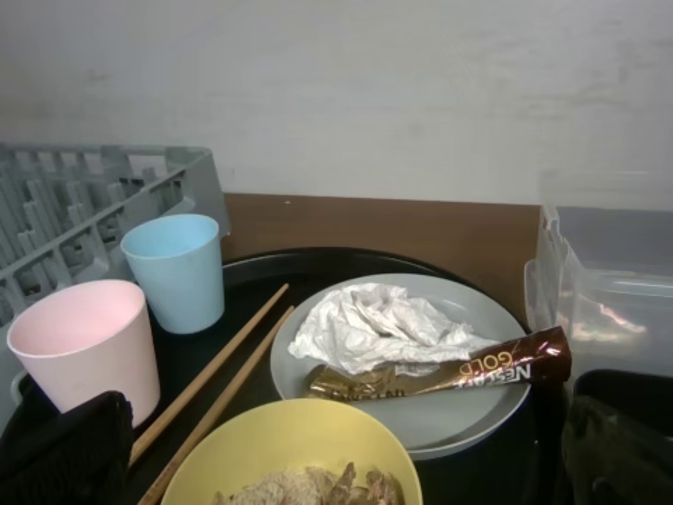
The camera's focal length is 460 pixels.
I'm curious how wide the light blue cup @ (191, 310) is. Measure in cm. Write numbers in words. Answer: six centimetres
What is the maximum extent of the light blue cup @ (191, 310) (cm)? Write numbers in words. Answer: ten centimetres
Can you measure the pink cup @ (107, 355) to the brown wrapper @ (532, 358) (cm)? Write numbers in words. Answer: twenty-five centimetres
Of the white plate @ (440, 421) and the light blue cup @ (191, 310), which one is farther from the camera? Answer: the light blue cup
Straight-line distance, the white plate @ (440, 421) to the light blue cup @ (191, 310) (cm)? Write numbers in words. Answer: twenty-one centimetres
